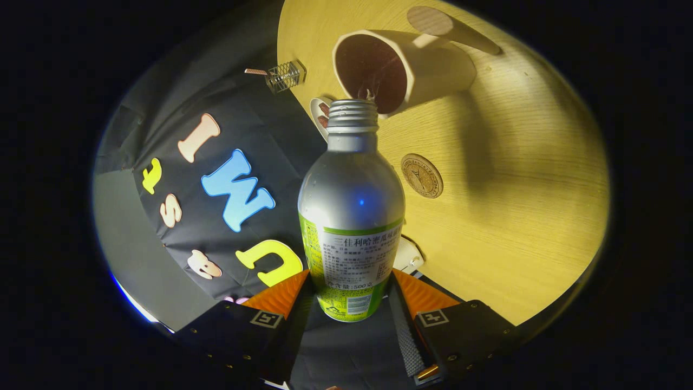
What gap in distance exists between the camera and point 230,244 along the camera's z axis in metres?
0.708

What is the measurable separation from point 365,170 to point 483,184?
21.0cm

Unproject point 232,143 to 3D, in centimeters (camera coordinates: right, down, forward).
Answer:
(-53.9, -30.1, 62.5)

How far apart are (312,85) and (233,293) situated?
1.245 metres

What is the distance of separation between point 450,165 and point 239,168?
0.781 meters

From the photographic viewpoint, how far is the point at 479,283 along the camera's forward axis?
32.6 cm

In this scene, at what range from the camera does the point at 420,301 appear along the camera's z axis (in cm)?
8.8

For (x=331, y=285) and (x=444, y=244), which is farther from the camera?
(x=444, y=244)

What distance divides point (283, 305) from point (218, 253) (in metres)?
0.937

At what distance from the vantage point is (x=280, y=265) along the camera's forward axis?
77.6cm

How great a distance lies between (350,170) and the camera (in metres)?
0.082

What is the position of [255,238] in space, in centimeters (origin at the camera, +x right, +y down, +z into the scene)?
(-45.1, 19.5, 72.7)

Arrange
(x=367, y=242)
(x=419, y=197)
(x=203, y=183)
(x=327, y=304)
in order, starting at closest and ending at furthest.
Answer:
(x=367, y=242)
(x=327, y=304)
(x=419, y=197)
(x=203, y=183)

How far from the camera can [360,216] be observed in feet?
0.263

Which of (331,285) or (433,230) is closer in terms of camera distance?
(331,285)

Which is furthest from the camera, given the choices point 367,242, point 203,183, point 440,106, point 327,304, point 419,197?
point 203,183

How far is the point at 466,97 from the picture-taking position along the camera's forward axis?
0.428ft

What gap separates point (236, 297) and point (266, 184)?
33.34 inches

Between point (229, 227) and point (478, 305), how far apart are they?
2.993ft

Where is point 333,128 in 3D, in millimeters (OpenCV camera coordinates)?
(-10, -43, 83)

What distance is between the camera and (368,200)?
8.0 cm

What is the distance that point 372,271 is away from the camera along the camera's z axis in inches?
3.86

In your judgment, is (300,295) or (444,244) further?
(444,244)
